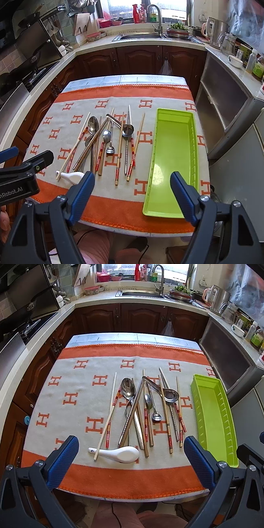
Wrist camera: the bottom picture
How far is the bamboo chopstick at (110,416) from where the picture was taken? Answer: roughly 12.5 in
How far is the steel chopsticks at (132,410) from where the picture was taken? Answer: roughly 12.7 in
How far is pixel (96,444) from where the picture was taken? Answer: roughly 11.1 in
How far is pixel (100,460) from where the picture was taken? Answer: roughly 10.2 in
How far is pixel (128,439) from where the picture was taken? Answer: roughly 11.5 in
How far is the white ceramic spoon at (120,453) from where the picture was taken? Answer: roughly 10.0 in
